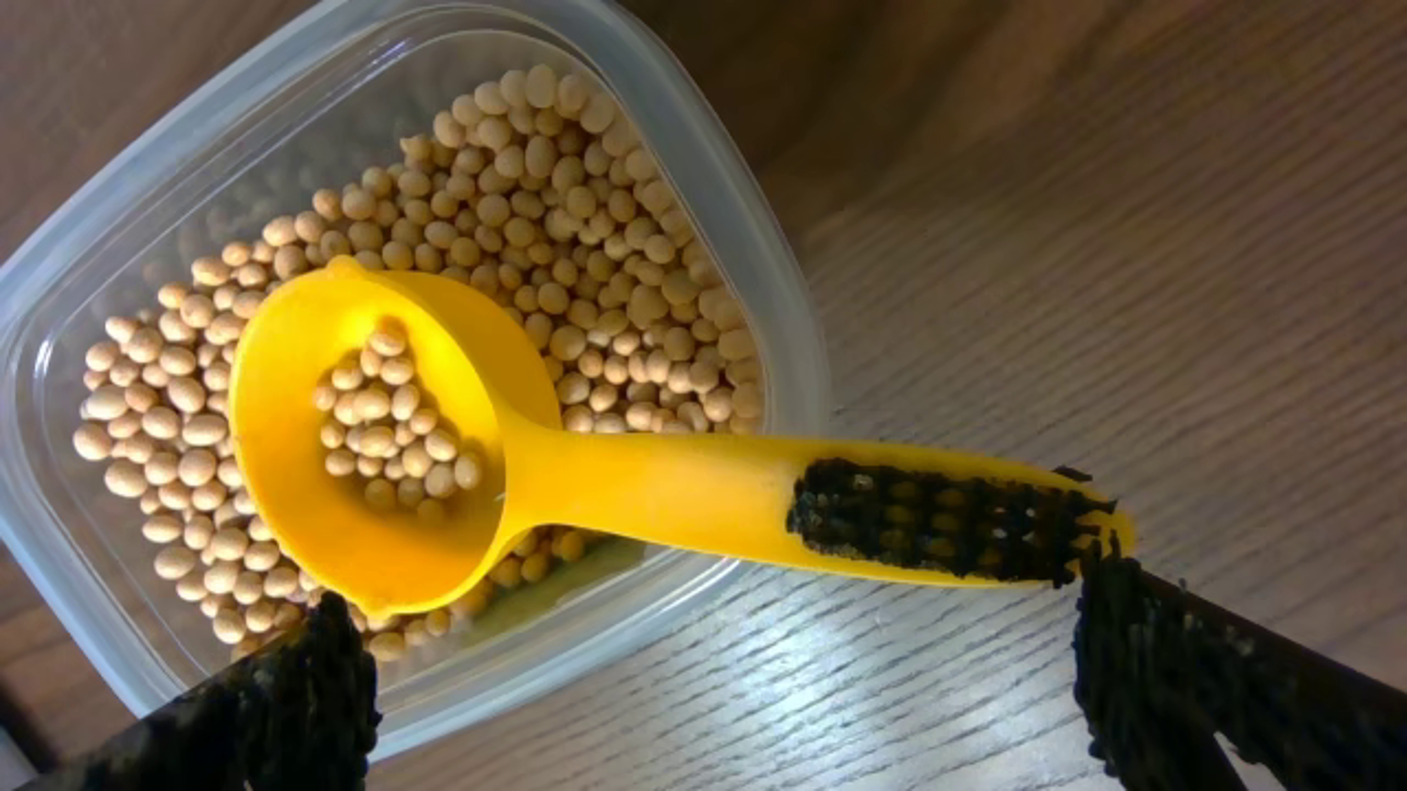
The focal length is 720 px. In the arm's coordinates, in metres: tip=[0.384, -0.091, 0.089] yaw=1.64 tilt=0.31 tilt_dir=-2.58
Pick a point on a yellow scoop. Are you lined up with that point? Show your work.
Yellow scoop: at (682, 491)
Spot straight below the gripper: (722, 565)
Gap right in the image ≈ -0.006 m
Gap up in the image ≈ 0.014 m
Image right, in the arm's axes = (cos(yaw), sin(yaw)) = (cos(1.64), sin(1.64)) = (-0.069, 0.998)
Image up, in the arm's axes = (-sin(yaw), cos(yaw)) = (-0.998, -0.069)
Move = gap right × image right + gap up × image up = -0.006 × (-0.069, 0.998) + 0.014 × (-0.998, -0.069) = (-0.014, -0.007) m
Target = tip + move = (0.384, -0.091) + (-0.014, -0.007) = (0.370, -0.098) m
Length of the move = √((-0.014)² + (-0.007)²) = 0.016 m
Lined up (within 0.02 m)? 0.016 < 0.02, so yes
